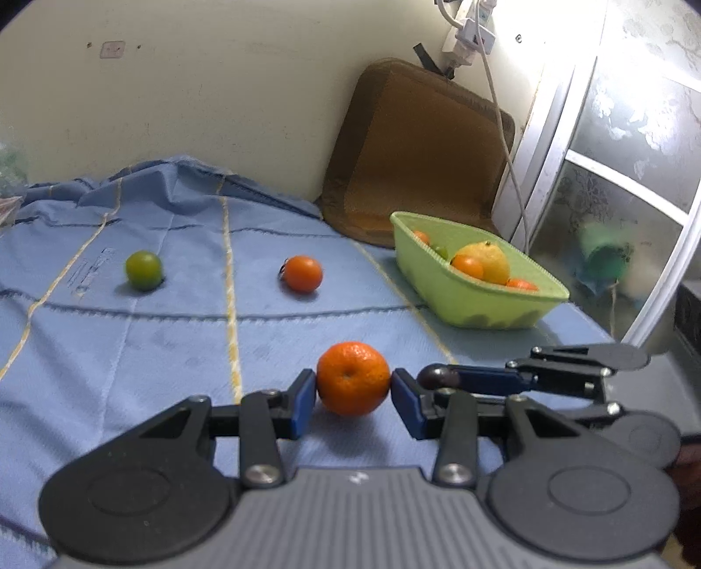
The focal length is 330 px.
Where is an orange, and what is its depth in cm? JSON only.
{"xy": [351, 370], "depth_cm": 14.5}
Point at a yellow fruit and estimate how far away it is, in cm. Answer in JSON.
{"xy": [493, 259], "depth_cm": 31.4}
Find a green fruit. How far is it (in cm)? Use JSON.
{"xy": [144, 271], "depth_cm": 20.2}
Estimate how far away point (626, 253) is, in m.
0.469
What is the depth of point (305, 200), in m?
0.495
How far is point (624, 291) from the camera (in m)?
0.480
